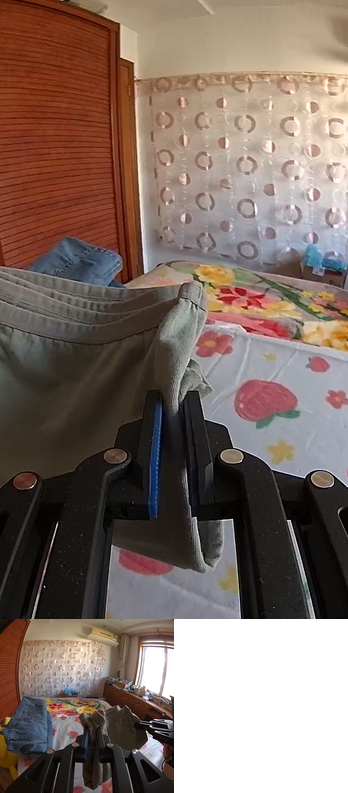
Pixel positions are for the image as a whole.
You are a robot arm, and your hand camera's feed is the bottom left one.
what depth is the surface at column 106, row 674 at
I'd estimate 2385 mm.

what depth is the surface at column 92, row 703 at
I'd estimate 1543 mm.

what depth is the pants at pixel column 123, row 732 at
I'd estimate 183 mm.

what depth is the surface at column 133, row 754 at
I'd estimate 58 mm.

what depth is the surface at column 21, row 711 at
I'd estimate 259 mm.

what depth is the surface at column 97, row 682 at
I'd estimate 2368 mm.

